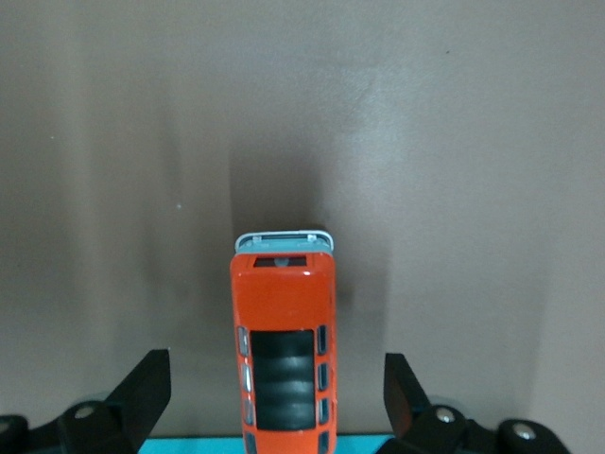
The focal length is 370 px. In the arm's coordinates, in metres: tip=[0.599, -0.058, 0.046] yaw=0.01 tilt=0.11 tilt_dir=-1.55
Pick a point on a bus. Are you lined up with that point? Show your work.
Bus: at (282, 341)
Going straight down, the gripper lands at: (280, 361)
Error right in the image ~ 0.001 m
Error up in the image ~ 0.012 m
Image right, in the arm's axes = (cos(yaw), sin(yaw)) = (cos(0.01), sin(0.01)) = (1.000, 0.010)
Image up, in the arm's axes = (-sin(yaw), cos(yaw)) = (-0.010, 1.000)
Move = error right * image right + error up * image up = 0.001 * (1.000, 0.010) + 0.012 * (-0.010, 1.000) = (0.001, 0.012) m
New position = tip + move = (0.599, -0.058) + (0.001, 0.012) = (0.600, -0.046) m
Distance to move = sqrt(0.001**2 + 0.012**2) = 0.012 m
Lined up (within 0.02 m)? 0.012 < 0.02, so yes
